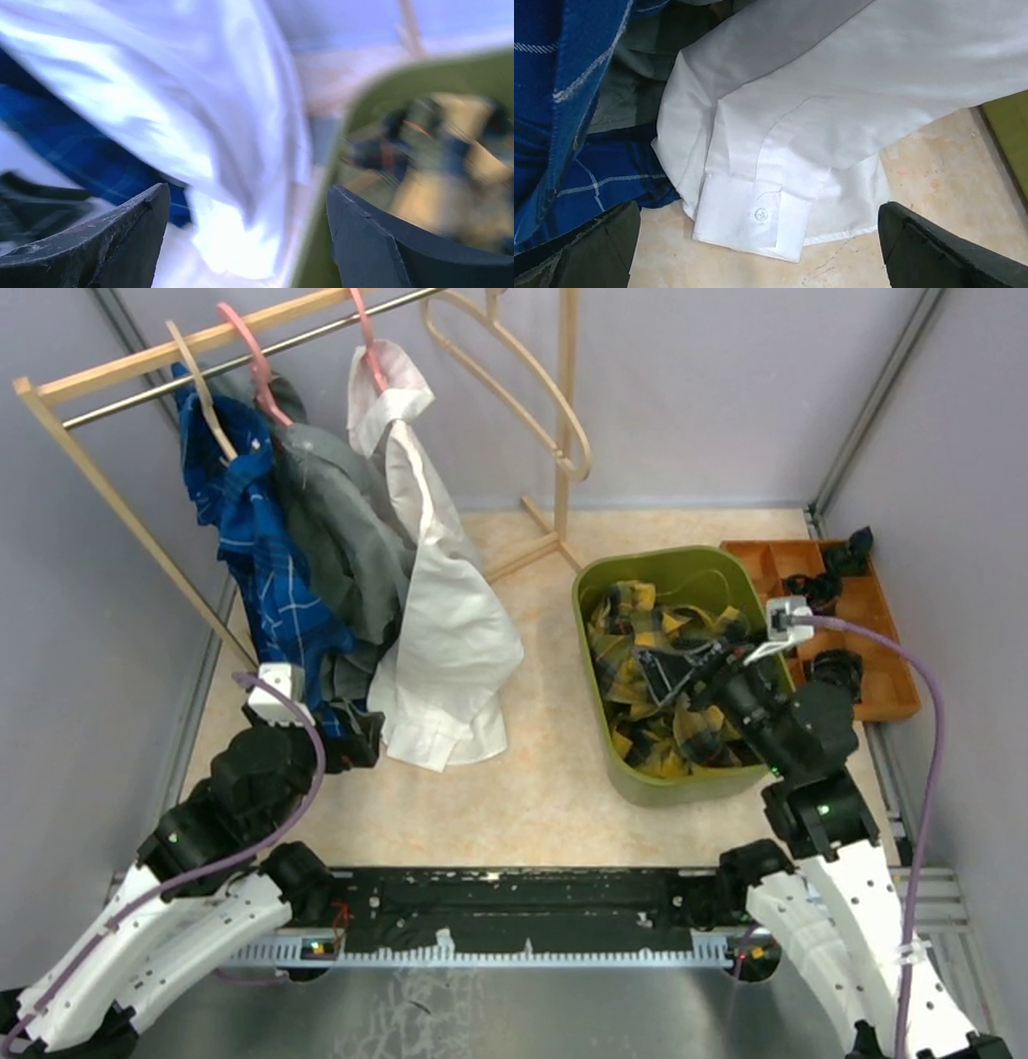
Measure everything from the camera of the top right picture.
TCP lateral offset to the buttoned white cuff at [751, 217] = 0.6 cm to the left
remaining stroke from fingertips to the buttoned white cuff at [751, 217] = 11.1 cm
